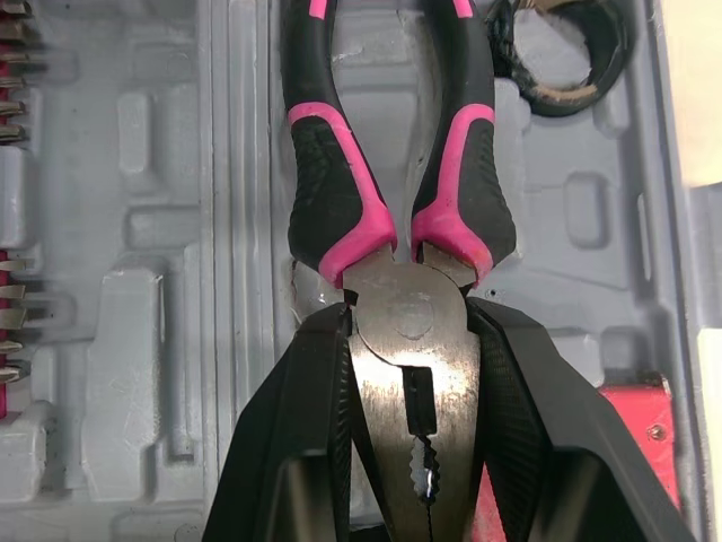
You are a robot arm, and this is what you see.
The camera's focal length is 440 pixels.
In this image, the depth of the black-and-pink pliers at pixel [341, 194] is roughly 9.6 centimeters.
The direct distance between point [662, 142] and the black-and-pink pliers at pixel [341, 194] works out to 10.5 centimeters.
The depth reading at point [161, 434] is 12.6 centimeters.
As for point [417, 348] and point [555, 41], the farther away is point [555, 41].
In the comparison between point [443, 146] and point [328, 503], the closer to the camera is point [328, 503].
